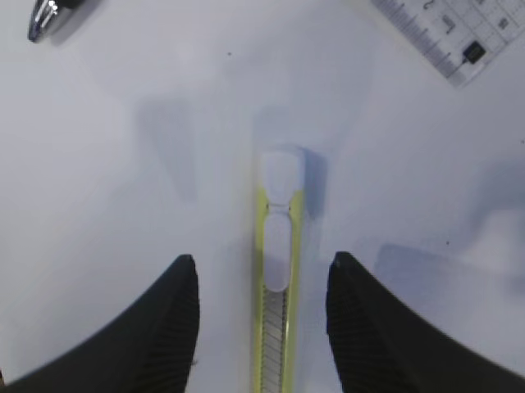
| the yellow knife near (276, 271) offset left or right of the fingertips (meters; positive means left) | -0.006 |
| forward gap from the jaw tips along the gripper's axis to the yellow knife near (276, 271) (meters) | 0.008 |
